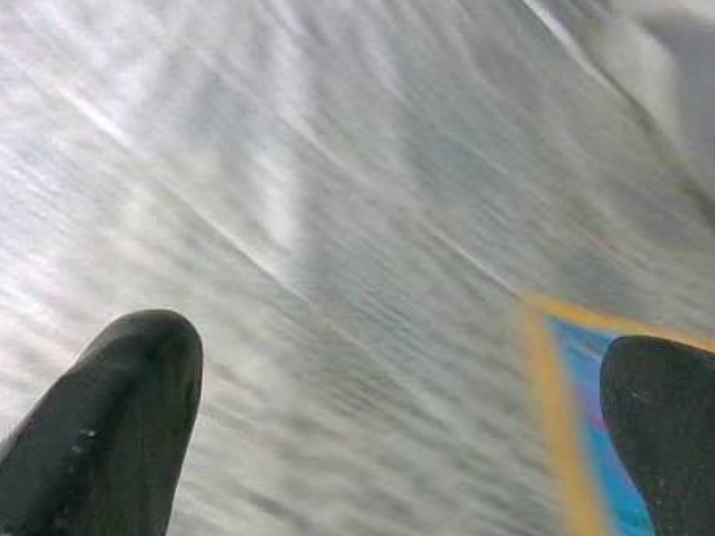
Which has the larger distance to the camera, pixel [135, 204] or pixel [325, 122]?
pixel [325, 122]

How far into the scene is pixel [366, 498], counting from the camera (centimeters)? Digits only.
21.6

Pixel [208, 312] and pixel [119, 11]: how much farther off is the second one (centimeters)? Digits only.
16.1

Estimate the real-world distance between pixel [366, 498] and pixel [306, 528]. Use centimeters. Digits only.
2.4

